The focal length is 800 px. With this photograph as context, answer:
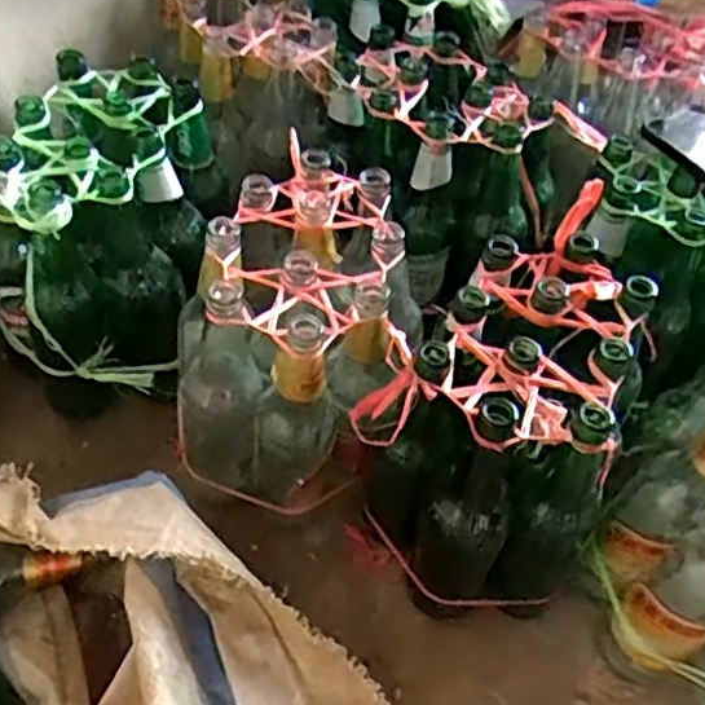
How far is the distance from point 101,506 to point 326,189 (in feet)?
1.151

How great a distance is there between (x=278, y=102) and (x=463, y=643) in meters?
0.644

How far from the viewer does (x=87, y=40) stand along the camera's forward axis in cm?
92.7

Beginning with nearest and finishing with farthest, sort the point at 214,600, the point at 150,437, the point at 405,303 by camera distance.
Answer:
the point at 214,600
the point at 405,303
the point at 150,437

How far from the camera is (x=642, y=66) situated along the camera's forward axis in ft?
2.886

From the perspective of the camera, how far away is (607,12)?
38.87 inches

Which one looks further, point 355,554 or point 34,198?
point 355,554

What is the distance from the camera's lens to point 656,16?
3.179 feet

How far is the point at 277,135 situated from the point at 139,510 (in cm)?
48.4

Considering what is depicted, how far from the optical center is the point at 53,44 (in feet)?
2.855

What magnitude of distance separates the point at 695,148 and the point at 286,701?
1330 millimetres

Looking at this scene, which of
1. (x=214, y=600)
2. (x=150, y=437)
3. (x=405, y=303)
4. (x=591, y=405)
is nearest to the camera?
(x=591, y=405)

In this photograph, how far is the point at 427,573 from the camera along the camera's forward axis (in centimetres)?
70.2

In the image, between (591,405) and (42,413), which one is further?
(42,413)

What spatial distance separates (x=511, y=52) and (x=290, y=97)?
28.9 centimetres

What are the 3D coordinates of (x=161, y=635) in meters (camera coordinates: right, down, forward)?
(-0.141, 0.209, 0.587)

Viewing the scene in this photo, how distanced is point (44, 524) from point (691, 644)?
514 mm

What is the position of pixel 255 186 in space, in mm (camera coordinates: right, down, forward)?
(-86, -147, 710)

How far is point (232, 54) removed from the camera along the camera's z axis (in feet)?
2.913

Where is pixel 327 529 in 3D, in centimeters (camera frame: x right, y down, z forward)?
(-2.4, 17.6, 79.4)

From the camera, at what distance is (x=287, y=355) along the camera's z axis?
2.014 ft

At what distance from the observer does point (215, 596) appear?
639 millimetres

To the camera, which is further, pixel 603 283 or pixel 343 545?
pixel 343 545
